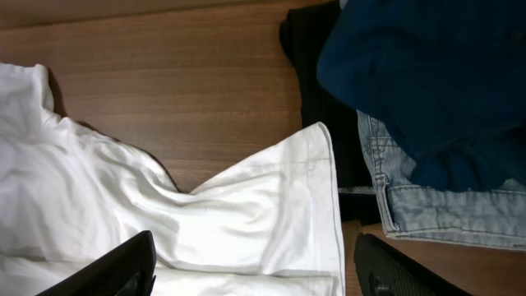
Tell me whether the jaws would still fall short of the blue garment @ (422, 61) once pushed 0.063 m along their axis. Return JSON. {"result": true}
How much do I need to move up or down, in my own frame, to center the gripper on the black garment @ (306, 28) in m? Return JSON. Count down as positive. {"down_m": -0.069}
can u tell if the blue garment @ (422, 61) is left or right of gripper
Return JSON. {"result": "right"}
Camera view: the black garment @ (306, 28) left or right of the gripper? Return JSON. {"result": "right"}
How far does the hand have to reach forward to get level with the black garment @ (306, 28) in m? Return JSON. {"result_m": 0.277}
